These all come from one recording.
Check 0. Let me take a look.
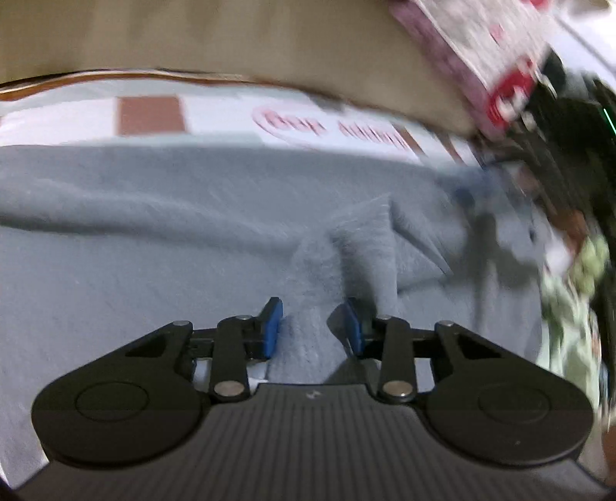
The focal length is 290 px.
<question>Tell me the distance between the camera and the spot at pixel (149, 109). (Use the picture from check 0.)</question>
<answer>Around 21.6 cm.</answer>
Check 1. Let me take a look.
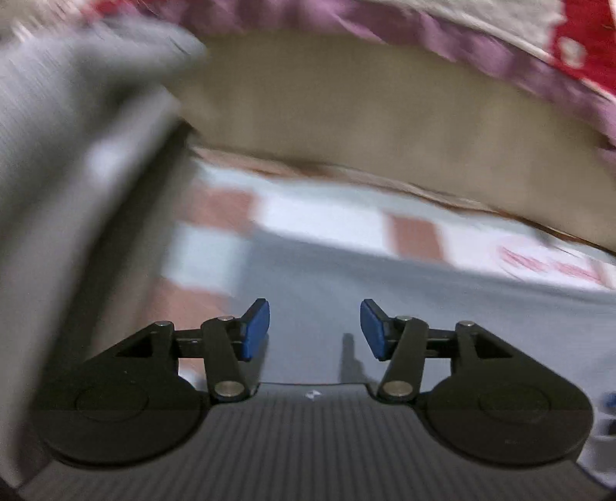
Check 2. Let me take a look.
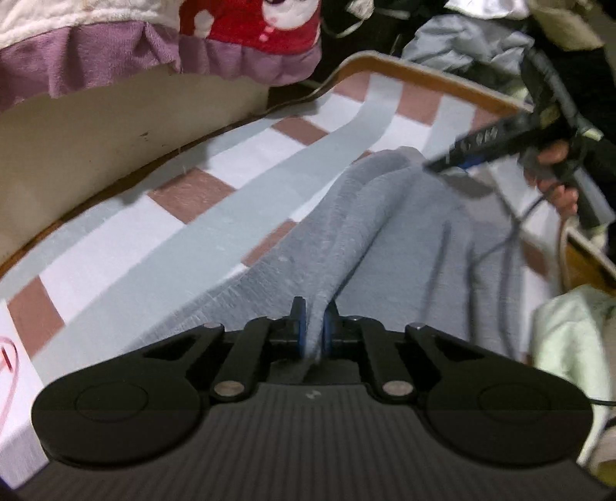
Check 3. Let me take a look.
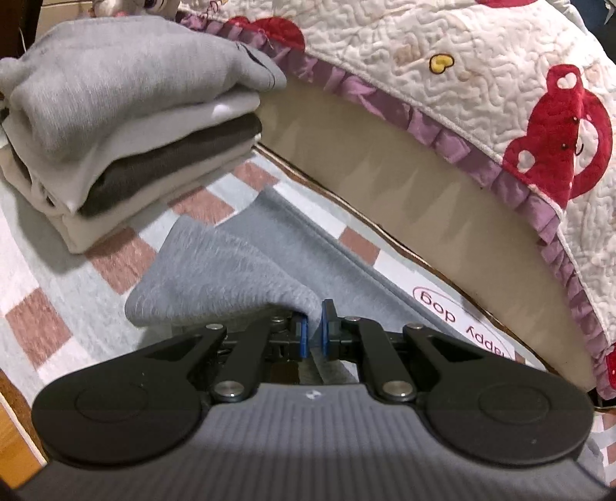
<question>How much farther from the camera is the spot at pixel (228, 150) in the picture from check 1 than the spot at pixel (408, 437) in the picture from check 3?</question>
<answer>32.7 cm.</answer>
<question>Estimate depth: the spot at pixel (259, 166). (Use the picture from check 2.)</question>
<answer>Around 32.5 cm.</answer>
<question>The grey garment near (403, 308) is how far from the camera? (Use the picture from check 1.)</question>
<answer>Around 22.2 cm.</answer>
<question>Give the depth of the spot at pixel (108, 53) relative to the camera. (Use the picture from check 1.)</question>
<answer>Around 11.1 cm.</answer>
